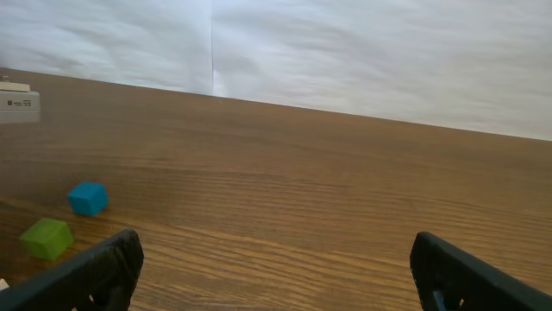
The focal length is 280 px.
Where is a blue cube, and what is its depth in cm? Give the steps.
Position in the image: (88, 198)
Edge pixels: (87, 181), (87, 216)
Apparent size = 216 - 181 = 35 px
Real size ≈ 4.0 cm
Distance = focal length · real size / apparent size = 280 · 4.0 / 35 = 32.0 cm
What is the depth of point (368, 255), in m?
0.306
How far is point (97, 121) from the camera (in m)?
0.506
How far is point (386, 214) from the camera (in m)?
0.363
